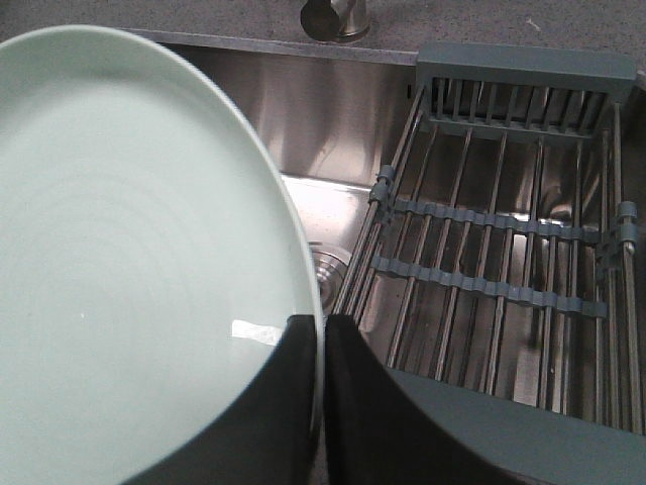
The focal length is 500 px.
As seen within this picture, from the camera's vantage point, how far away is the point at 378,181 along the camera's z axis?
0.413 m

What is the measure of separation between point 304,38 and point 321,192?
0.606ft

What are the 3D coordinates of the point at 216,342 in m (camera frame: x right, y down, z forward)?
(-0.033, 0.035, 0.155)

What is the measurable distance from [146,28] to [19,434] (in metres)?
0.586

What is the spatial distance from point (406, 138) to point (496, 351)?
19.6 centimetres

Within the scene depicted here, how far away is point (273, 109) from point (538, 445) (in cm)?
46.2

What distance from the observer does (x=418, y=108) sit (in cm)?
47.7

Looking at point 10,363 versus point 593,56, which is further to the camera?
point 593,56

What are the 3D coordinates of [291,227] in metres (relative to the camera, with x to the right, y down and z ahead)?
(-0.010, 0.000, 0.148)

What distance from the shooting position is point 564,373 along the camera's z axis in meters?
0.377

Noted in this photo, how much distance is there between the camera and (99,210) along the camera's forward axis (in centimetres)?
17.3

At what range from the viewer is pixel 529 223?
0.455m

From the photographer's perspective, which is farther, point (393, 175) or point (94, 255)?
point (393, 175)

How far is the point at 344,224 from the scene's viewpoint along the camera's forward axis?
0.593 m

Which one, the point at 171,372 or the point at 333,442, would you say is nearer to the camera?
the point at 333,442

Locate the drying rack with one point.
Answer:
[485, 252]

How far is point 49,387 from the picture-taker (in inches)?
6.62

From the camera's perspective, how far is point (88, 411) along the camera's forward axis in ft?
0.537
